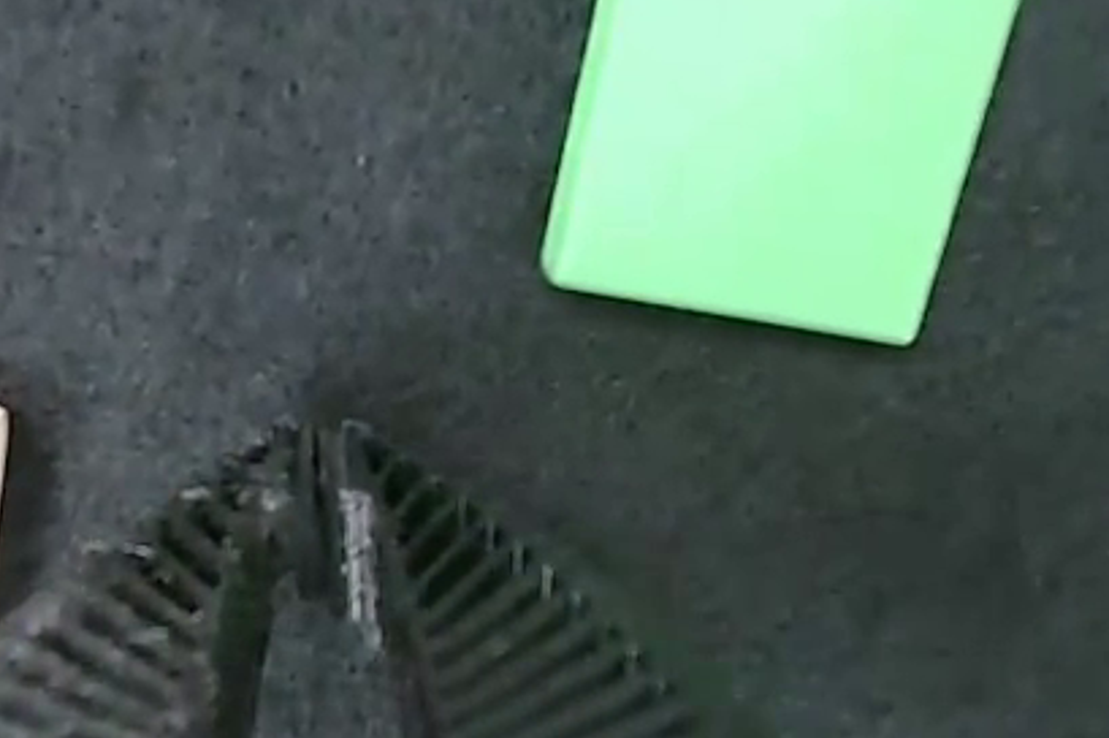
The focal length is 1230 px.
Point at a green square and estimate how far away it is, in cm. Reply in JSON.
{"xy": [782, 112], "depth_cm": 11.1}
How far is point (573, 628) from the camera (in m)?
0.098
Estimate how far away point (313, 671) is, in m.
0.133
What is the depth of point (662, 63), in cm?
11.0
